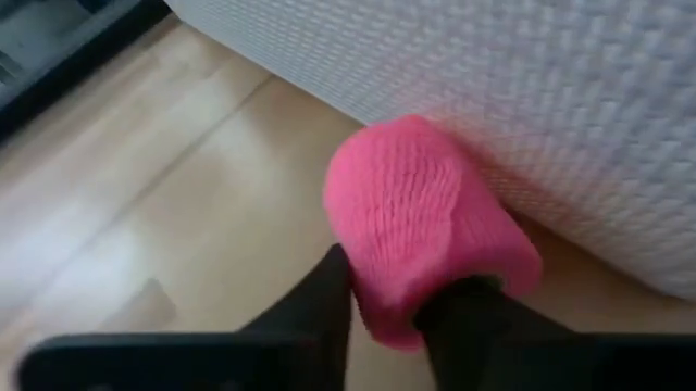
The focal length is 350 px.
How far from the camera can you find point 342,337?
7.6 cm

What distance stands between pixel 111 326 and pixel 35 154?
0.146 meters

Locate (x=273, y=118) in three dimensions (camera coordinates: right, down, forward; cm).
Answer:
(-4.1, -4.2, 18.5)

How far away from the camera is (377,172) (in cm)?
9.3

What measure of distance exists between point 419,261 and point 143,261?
138 mm

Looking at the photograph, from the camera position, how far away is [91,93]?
240 millimetres

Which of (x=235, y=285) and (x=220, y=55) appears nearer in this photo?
(x=235, y=285)

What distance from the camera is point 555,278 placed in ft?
0.391

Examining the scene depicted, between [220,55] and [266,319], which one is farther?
[220,55]

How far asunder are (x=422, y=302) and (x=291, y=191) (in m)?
0.094

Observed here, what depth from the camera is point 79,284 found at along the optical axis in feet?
0.530

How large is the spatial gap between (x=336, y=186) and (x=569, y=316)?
8.6 cm

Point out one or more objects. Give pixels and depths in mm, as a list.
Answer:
- pink cube (419, 222): 82 mm

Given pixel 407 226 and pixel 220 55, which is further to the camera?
pixel 220 55

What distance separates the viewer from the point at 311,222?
0.149 meters

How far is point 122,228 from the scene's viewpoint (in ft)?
0.564

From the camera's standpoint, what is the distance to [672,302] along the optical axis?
108 millimetres

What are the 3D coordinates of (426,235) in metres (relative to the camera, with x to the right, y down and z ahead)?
(0.017, 0.008, 0.080)
